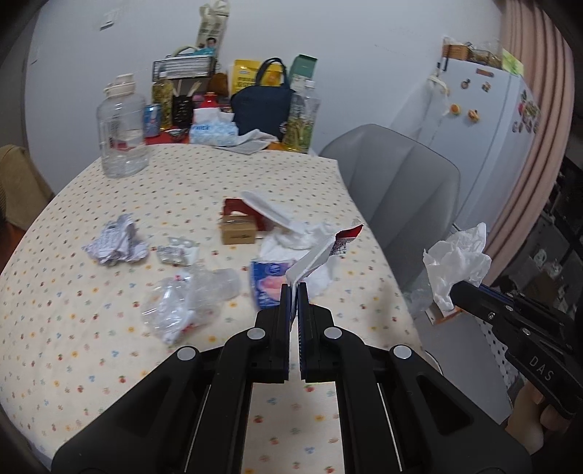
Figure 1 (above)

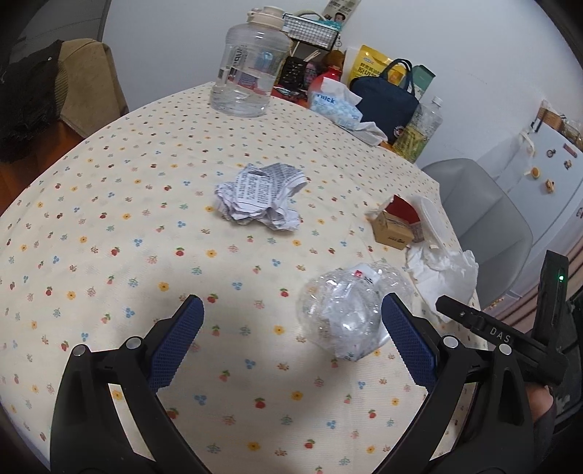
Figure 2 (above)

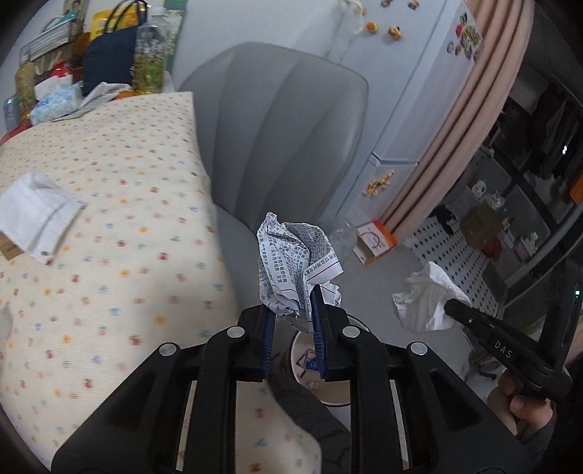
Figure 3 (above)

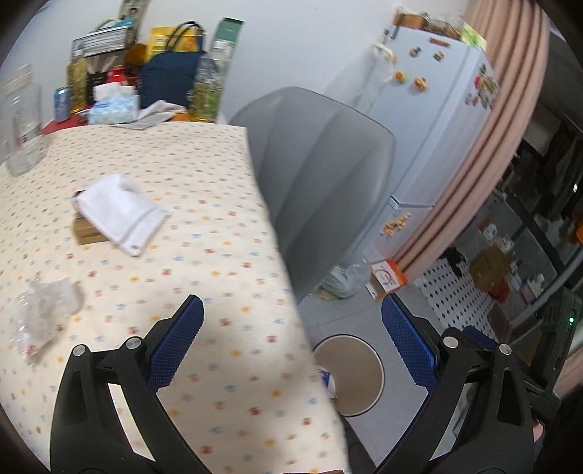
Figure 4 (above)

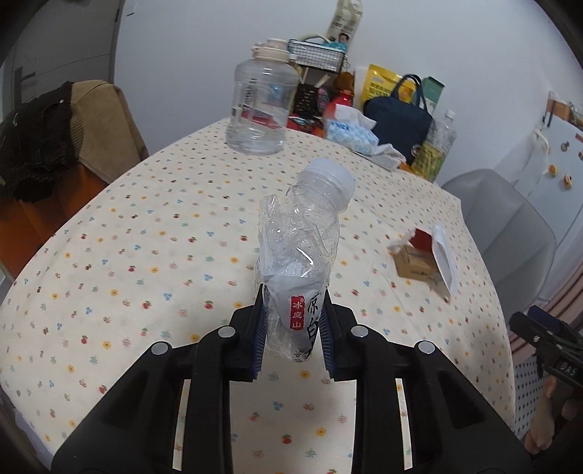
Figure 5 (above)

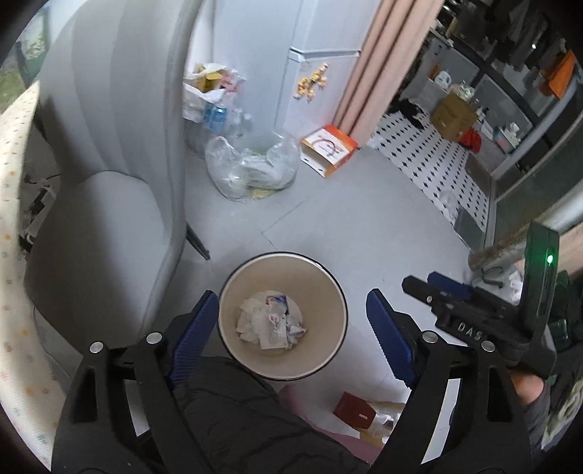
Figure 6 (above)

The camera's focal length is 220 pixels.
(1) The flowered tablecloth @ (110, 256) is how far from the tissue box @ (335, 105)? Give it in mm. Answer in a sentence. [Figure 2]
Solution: Measured point to point, the tissue box @ (335, 105) and the flowered tablecloth @ (110, 256) are 565 millimeters apart.
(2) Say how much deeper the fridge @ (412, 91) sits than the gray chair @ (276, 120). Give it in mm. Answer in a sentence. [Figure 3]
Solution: Relative to the gray chair @ (276, 120), the fridge @ (412, 91) is further back by 163 millimeters.
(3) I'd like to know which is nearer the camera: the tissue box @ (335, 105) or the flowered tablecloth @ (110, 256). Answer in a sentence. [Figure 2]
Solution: The tissue box @ (335, 105) and the flowered tablecloth @ (110, 256) differ in depth, and the closer of them is the flowered tablecloth.
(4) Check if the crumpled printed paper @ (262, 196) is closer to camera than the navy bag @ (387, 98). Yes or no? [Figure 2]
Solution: yes
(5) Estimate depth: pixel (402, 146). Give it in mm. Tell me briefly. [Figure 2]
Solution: The camera sees pixel (402, 146) at a depth of 573 millimeters.
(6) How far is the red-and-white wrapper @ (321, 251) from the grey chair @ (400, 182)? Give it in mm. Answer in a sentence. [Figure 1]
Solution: The red-and-white wrapper @ (321, 251) and the grey chair @ (400, 182) sit about 605 millimeters from each other.
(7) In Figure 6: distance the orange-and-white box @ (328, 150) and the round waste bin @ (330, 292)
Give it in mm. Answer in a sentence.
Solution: The Euclidean distance from the orange-and-white box @ (328, 150) to the round waste bin @ (330, 292) measures 799 millimeters.
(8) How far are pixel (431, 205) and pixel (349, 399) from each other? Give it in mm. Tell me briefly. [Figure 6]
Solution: As the crow flies, pixel (431, 205) to pixel (349, 399) is 1172 millimeters.
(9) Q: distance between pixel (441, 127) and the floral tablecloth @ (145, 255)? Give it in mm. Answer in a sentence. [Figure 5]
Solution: The straight-line distance between pixel (441, 127) and the floral tablecloth @ (145, 255) is 702 millimeters.
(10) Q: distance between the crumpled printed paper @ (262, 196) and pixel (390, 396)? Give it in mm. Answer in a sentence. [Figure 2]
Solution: The distance of the crumpled printed paper @ (262, 196) from pixel (390, 396) is about 203 millimeters.
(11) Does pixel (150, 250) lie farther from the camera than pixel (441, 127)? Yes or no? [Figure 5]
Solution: no
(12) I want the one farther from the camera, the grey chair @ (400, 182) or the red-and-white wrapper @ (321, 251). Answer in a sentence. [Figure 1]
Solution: Between the grey chair @ (400, 182) and the red-and-white wrapper @ (321, 251), the greater distance from the camera belongs to the grey chair.
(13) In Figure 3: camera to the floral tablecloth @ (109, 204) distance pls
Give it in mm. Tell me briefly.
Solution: The depth of the floral tablecloth @ (109, 204) is 174 millimeters.
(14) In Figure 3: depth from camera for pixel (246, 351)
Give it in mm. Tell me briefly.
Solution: The camera is separated from pixel (246, 351) by 68 millimeters.
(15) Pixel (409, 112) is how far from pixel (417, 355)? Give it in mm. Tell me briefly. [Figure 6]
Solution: The estimated distance from pixel (409, 112) to pixel (417, 355) is 2325 millimeters.
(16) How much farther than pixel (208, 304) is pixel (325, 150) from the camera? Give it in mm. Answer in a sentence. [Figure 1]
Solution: Seen from the camera, pixel (325, 150) lies further off than pixel (208, 304) by about 481 millimeters.
